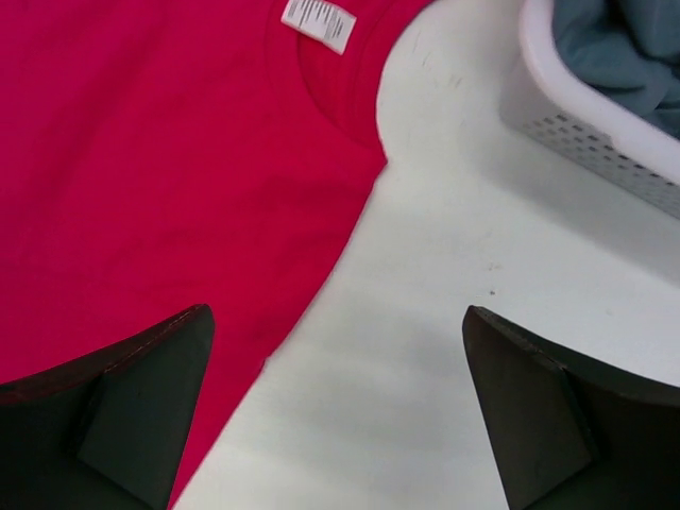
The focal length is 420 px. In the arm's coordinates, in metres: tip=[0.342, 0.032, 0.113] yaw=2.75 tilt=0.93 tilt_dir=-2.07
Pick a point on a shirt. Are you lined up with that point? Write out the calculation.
Shirt: pixel (160, 160)
Spot straight below the gripper: (314, 298)
Error right in the image ≈ -0.091 m
Error up in the image ≈ 0.082 m
Image right, in the arm's axes = (cos(yaw), sin(yaw)) = (cos(2.75), sin(2.75)) = (-0.924, 0.382)
Image up, in the arm's axes = (-sin(yaw), cos(yaw)) = (-0.382, -0.924)
Move = error right × image right + error up × image up = -0.091 × (-0.924, 0.382) + 0.082 × (-0.382, -0.924) = (0.053, -0.111) m
Goal = tip + move = (0.342, 0.032) + (0.053, -0.111) = (0.395, -0.079) m
Distance to move = √(0.053² + (-0.111)²) = 0.123 m
Lined up (within 0.02 m)? 0.123 ≥ 0.02, so no
